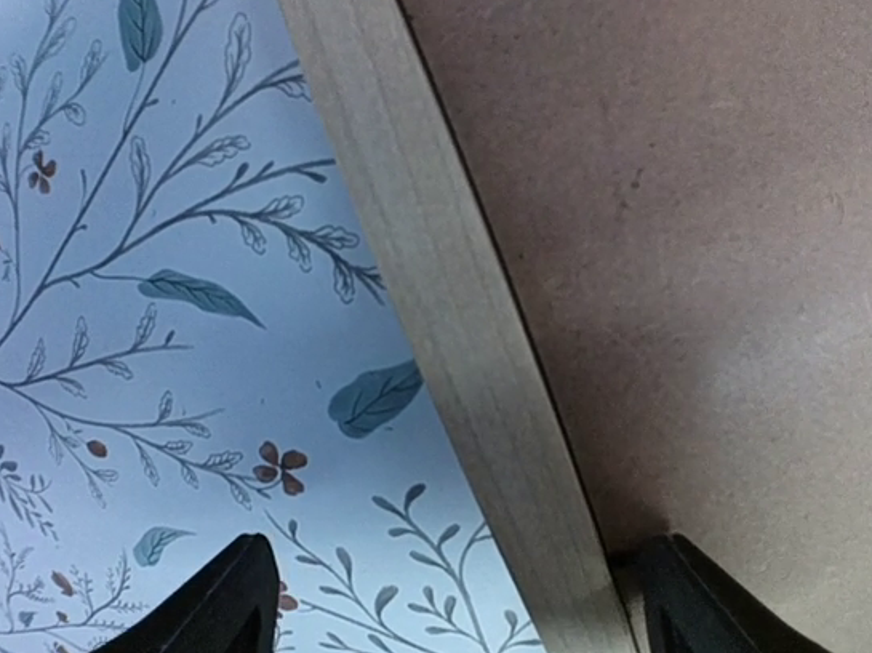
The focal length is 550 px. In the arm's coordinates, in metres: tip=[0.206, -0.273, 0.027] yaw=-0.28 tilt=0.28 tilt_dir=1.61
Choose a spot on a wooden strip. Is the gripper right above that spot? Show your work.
Wooden strip: pixel (376, 103)
Where the gripper would land: (471, 499)
Error right in the image ≈ -0.012 m
Error up in the image ≈ 0.082 m
Image right, in the arm's axes = (cos(yaw), sin(yaw)) = (cos(-0.28), sin(-0.28)) = (0.961, -0.276)
Image up, in the arm's axes = (-sin(yaw), cos(yaw)) = (0.276, 0.961)
Move = error right × image right + error up × image up = -0.012 × (0.961, -0.276) + 0.082 × (0.276, 0.961) = (0.011, 0.082) m
Target = tip + move = (0.206, -0.273) + (0.011, 0.082) = (0.217, -0.191) m
Length of the move = √(0.011² + 0.082²) = 0.083 m
Lined up (within 0.02 m)? 0.083 ≥ 0.02, so no
